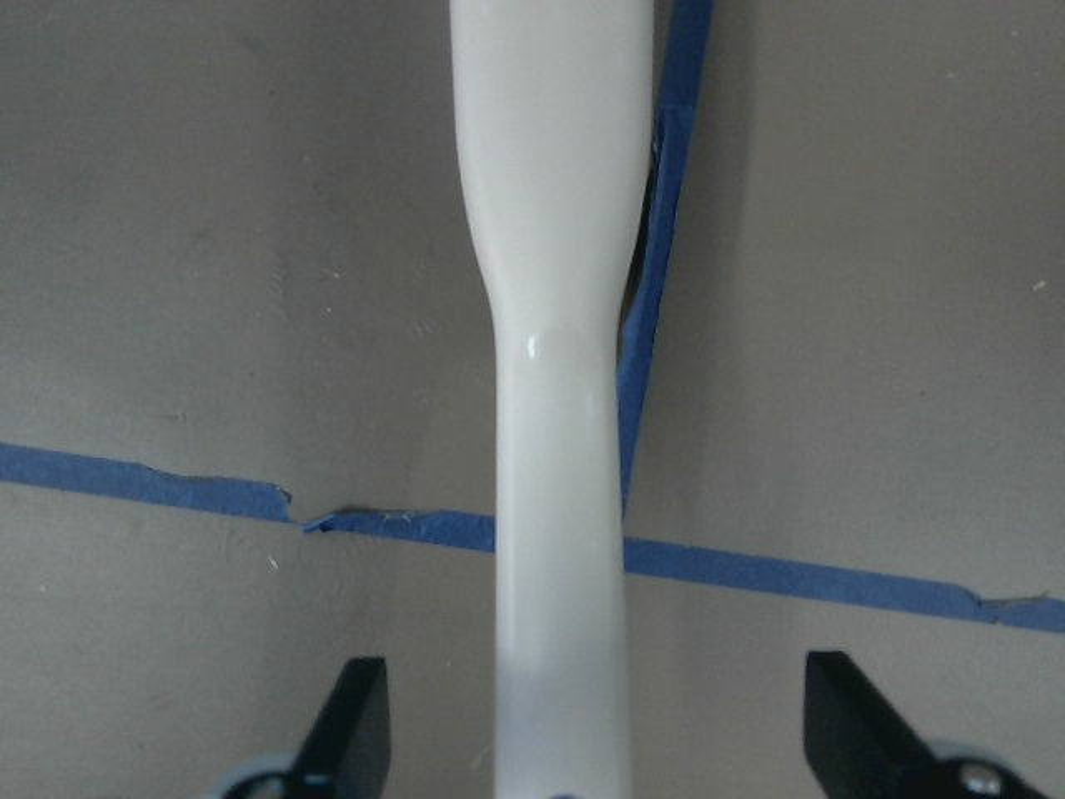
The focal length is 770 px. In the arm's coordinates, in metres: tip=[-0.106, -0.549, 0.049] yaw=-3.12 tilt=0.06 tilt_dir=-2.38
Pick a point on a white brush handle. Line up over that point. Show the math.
White brush handle: at (553, 74)
Going straight down, the gripper lands at: (594, 683)
Gap right in the image ≈ -0.008 m
Gap up in the image ≈ 0.120 m
Image right, in the arm's axes = (cos(yaw), sin(yaw)) = (cos(-3.12), sin(-3.12)) = (-1.000, -0.022)
Image up, in the arm's axes = (-sin(yaw), cos(yaw)) = (0.022, -1.000)
Move = gap right · image right + gap up · image up = -0.008 · (-1.000, -0.022) + 0.120 · (0.022, -1.000) = (0.011, -0.120) m
Target = tip + move = (-0.106, -0.549) + (0.011, -0.120) = (-0.095, -0.669) m
Length of the move = √(0.011² + (-0.120)²) = 0.121 m
Already lined up (within 0.02 m)? 0.121 ≥ 0.02, so no
